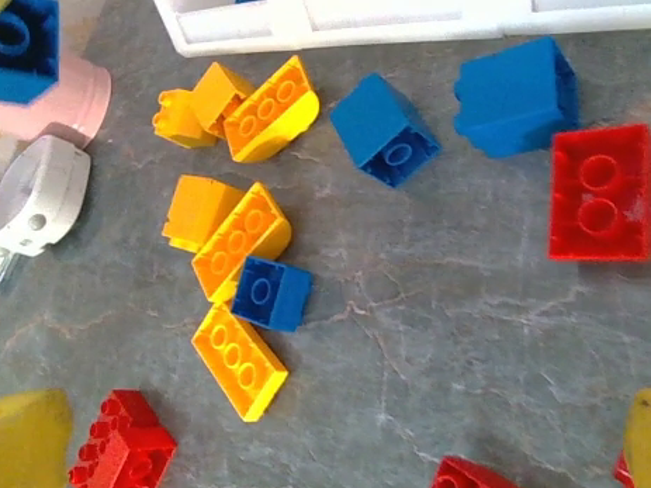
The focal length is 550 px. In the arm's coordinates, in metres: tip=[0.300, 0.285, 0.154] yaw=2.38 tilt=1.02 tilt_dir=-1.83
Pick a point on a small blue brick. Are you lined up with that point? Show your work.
Small blue brick: pixel (384, 132)
Spot straight below the gripper: (586, 425)
Gap right in the picture ~ -0.058 m
Gap up in the picture ~ 0.122 m
Picture right, in the arm's axes = (cos(yaw), sin(yaw)) = (cos(2.38), sin(2.38)) = (-0.724, 0.690)
Picture up, in the arm's axes = (-sin(yaw), cos(yaw)) = (-0.690, -0.724)
Move = gap right * picture right + gap up * picture up = -0.058 * (-0.724, 0.690) + 0.122 * (-0.690, -0.724) = (-0.042, -0.128) m
New position = tip + move = (0.300, 0.285) + (-0.042, -0.128) = (0.258, 0.157) m
Distance to move = sqrt((-0.042)**2 + (-0.128)**2) = 0.135 m
Lined up (within 0.02 m)? 0.135 >= 0.02, so no
